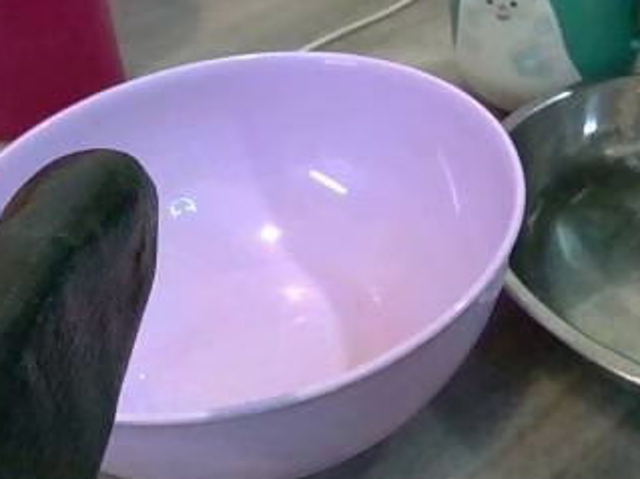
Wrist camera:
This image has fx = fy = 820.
In camera coordinates, the purple bowl at (247,259) has a depth of 0.252 metres.
In camera coordinates, point (93,433) has a depth of 0.083 metres.
In camera coordinates, point (17,335) has a depth of 0.065 metres.
